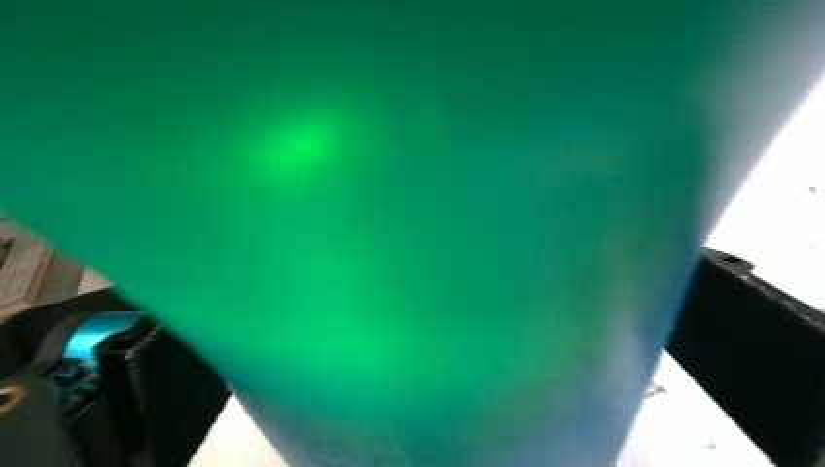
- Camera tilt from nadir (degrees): 43 deg
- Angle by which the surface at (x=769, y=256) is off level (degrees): 0 deg
